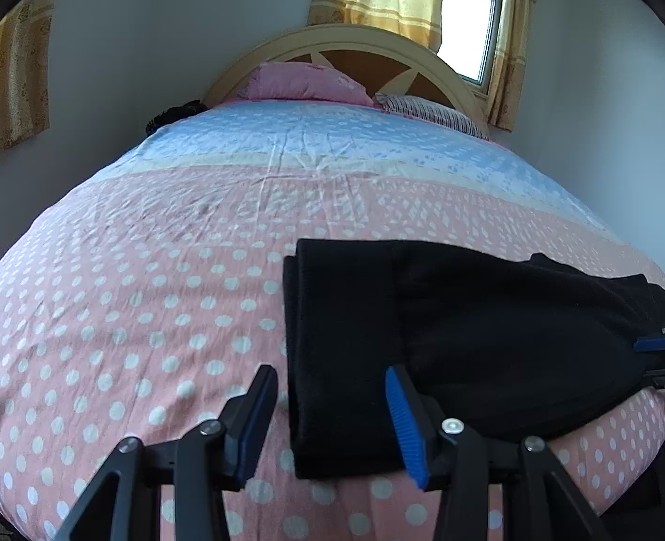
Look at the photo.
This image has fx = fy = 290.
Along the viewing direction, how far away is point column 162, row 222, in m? 0.221
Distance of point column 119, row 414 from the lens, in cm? 9.4
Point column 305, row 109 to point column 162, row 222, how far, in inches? 36.3
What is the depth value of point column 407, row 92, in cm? 156.8
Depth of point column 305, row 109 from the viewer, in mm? 954
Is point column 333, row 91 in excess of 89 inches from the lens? No
